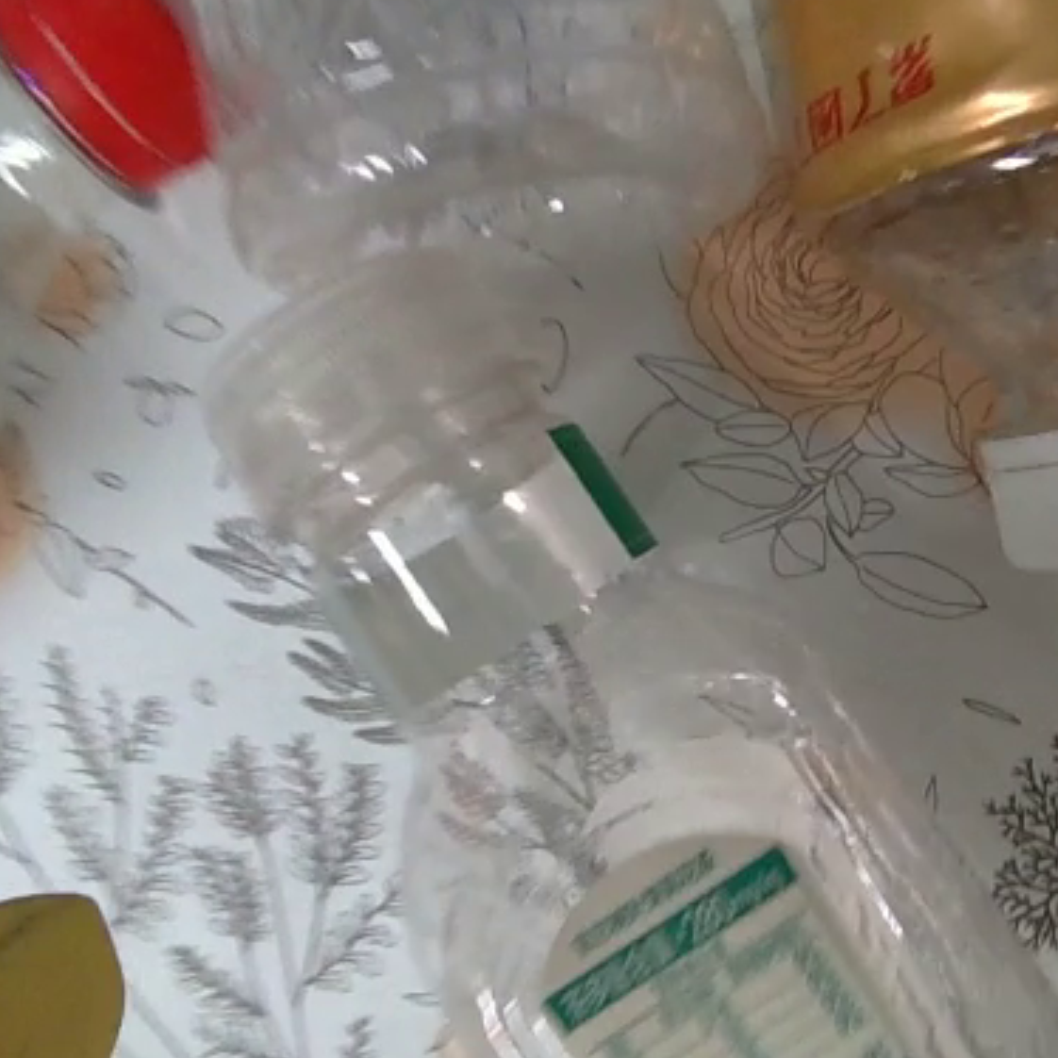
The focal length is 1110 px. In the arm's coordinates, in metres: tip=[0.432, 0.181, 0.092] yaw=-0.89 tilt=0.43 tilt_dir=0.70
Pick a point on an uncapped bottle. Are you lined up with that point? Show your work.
Uncapped bottle: pixel (700, 977)
Going straight down, the gripper lands at: (663, 872)
Error right in the image: about 0.003 m
Error up in the image: about -0.010 m
Image right, in the arm's axes = (cos(yaw), sin(yaw)) = (cos(-0.89), sin(-0.89)) = (0.629, -0.777)
Image up, in the arm's axes = (-sin(yaw), cos(yaw)) = (0.777, 0.629)
Move = error right * image right + error up * image up = 0.003 * (0.629, -0.777) + (-0.010) * (0.777, 0.629) = (-0.006, -0.009) m
New position = tip + move = (0.432, 0.181) + (-0.006, -0.009) = (0.426, 0.172) m
Length of the move = sqrt((-0.006)^2 + (-0.009)^2) = 0.011 m
Lined up (within 0.02 m)? 0.011 < 0.02, so yes
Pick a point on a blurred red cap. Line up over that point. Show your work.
Blurred red cap: pixel (91, 26)
Going straight down, the gripper lands at: (663, 872)
Error right in the image: about -0.063 m
Error up in the image: about 0.094 m
Image right, in the arm's axes = (cos(yaw), sin(yaw)) = (cos(-0.89), sin(-0.89)) = (0.629, -0.777)
Image up, in the arm's axes = (-sin(yaw), cos(yaw)) = (0.777, 0.629)
Move = error right * image right + error up * image up = -0.063 * (0.629, -0.777) + 0.094 * (0.777, 0.629) = (0.033, 0.108) m
New position = tip + move = (0.432, 0.181) + (0.033, 0.108) = (0.465, 0.289) m
Length of the move = sqrt(0.033^2 + 0.108^2) = 0.113 m
Lined up to begin with (within 0.02 m)? 0.113 >= 0.02, so no
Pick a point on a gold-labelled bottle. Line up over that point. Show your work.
Gold-labelled bottle: pixel (1053, 97)
Going straight down, the gripper lands at: (663, 872)
Error right in the image: about 0.039 m
Error up in the image: about 0.075 m
Image right, in the arm's axes = (cos(yaw), sin(yaw)) = (cos(-0.89), sin(-0.89)) = (0.629, -0.777)
Image up, in the arm's axes = (-sin(yaw), cos(yaw)) = (0.777, 0.629)
Move = error right * image right + error up * image up = 0.039 * (0.629, -0.777) + 0.075 * (0.777, 0.629) = (0.083, 0.017) m
New position = tip + move = (0.432, 0.181) + (0.083, 0.017) = (0.515, 0.198) m
Length of the move = sqrt(0.083^2 + 0.017^2) = 0.085 m
Lined up to begin with (within 0.02 m)? 0.085 >= 0.02, so no
